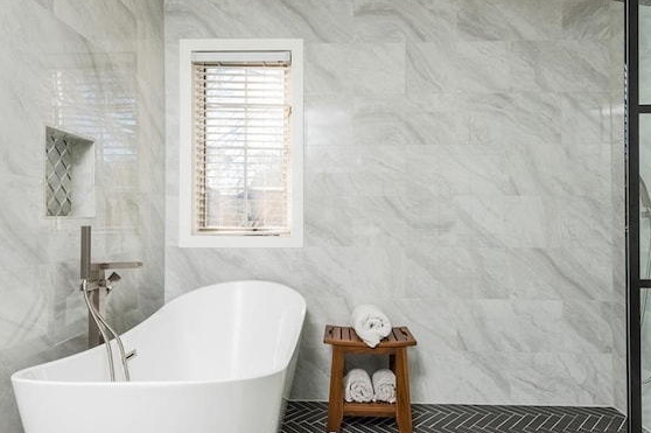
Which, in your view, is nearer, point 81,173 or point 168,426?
point 168,426

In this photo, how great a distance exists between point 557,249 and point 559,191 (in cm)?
34

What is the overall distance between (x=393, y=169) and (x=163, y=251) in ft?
4.89

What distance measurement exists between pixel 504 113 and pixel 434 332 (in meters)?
1.38

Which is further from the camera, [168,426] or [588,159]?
[588,159]

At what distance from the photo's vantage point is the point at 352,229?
329 cm

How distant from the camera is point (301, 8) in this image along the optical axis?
3298mm

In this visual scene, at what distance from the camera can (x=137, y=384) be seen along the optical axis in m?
1.50

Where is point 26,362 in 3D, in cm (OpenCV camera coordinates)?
(-106, 51, 191)

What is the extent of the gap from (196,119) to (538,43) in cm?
214

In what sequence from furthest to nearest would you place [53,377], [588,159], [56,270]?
[588,159] → [56,270] → [53,377]

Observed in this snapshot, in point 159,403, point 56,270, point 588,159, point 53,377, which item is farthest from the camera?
point 588,159

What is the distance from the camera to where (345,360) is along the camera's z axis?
328cm

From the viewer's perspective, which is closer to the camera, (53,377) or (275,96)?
(53,377)

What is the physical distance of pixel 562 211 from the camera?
3.27m

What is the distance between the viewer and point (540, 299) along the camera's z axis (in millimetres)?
3267

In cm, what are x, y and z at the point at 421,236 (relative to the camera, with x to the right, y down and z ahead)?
(58, 12, 328)

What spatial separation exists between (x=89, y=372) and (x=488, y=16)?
2.88 m

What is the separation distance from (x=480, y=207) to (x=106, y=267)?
211 cm

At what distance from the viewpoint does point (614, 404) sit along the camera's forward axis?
10.6 ft

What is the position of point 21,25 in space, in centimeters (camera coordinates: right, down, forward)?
(-106, -67, 186)

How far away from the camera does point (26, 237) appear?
190 centimetres

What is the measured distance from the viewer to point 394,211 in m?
3.29
